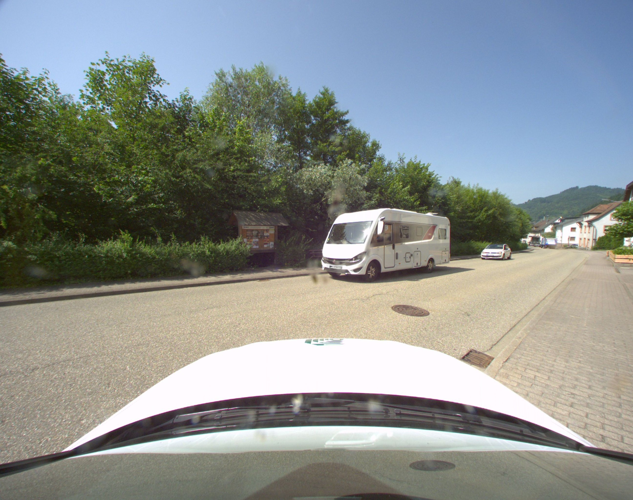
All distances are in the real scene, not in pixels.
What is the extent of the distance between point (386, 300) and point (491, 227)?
121 ft

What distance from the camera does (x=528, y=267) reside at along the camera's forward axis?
1527 centimetres

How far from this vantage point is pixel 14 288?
597 centimetres

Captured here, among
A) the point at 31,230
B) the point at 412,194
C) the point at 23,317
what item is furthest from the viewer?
the point at 412,194

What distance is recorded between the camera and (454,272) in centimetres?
1132

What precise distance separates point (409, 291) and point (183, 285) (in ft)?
22.3

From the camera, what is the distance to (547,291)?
8.00 metres

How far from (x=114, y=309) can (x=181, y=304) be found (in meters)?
1.16

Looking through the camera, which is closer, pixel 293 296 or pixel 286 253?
pixel 293 296

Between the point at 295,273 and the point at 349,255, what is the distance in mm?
2459

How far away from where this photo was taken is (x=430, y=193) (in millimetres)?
22604

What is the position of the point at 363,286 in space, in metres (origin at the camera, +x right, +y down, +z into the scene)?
(1.34, 1.19, 7.49)

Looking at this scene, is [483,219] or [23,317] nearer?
[23,317]

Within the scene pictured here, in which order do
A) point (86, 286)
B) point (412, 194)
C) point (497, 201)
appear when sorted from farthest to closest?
point (497, 201)
point (412, 194)
point (86, 286)

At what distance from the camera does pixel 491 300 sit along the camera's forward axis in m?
6.51

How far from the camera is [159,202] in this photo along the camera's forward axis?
9643 millimetres

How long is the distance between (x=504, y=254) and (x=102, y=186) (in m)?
26.5

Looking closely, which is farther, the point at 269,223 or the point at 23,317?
the point at 269,223

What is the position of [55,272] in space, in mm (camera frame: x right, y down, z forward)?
(-7296, 634, 6499)

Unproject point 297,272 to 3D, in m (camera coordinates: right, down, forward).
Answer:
(-1.00, 1.00, 10.17)

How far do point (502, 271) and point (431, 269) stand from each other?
15.7 ft

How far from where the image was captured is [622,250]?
17.2 metres

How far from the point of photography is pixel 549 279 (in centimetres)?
1070
